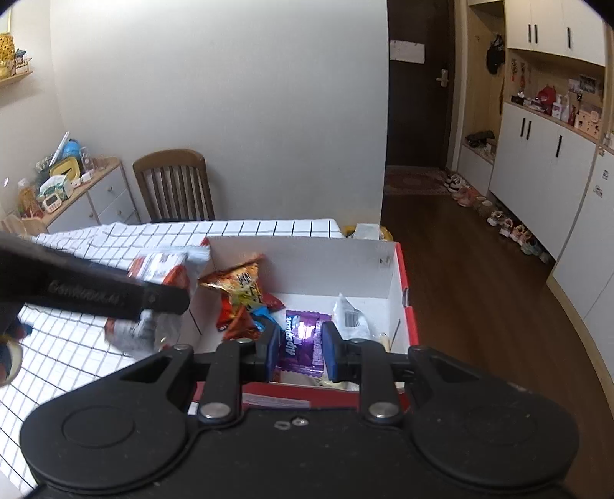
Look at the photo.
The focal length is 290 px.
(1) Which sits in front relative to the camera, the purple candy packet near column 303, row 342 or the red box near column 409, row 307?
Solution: the purple candy packet
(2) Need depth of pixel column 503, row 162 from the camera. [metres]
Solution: 1.578 m
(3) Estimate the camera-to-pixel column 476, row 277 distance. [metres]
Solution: 1.374 m
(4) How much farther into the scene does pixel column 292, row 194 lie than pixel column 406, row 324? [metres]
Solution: 0.959 m
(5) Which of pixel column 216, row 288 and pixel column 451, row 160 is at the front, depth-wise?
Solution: pixel column 216, row 288
